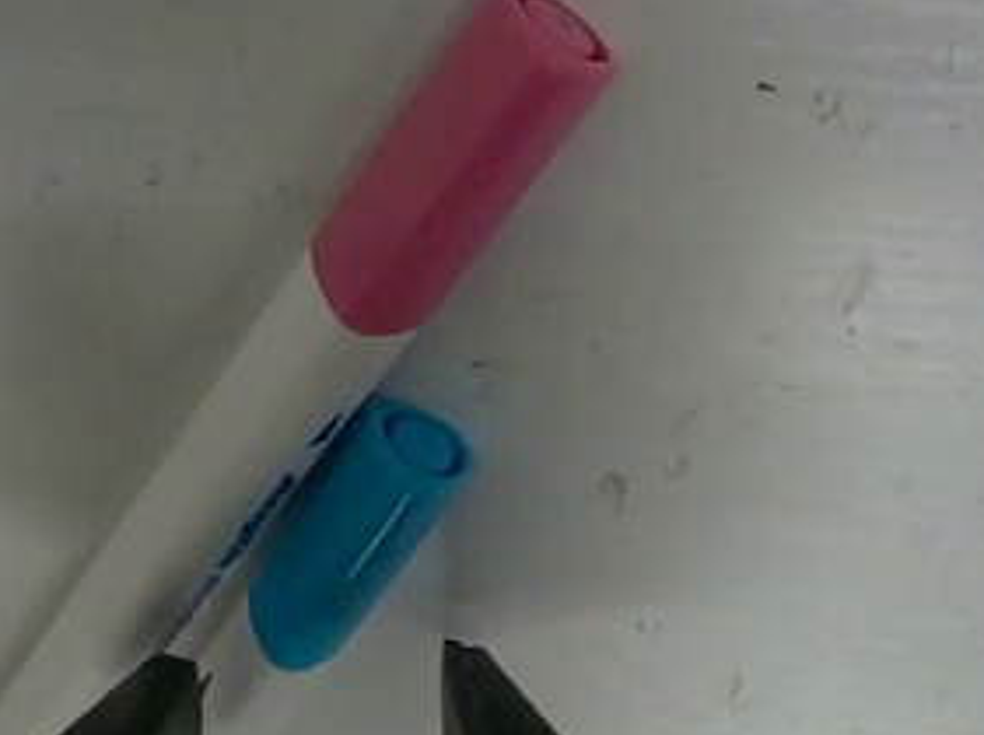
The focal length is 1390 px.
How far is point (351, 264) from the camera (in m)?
0.12
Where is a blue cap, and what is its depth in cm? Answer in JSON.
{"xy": [397, 467], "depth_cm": 13.6}
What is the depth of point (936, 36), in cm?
10.9
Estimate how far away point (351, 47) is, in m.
0.12
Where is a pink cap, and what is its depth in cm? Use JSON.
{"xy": [520, 75], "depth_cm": 11.0}
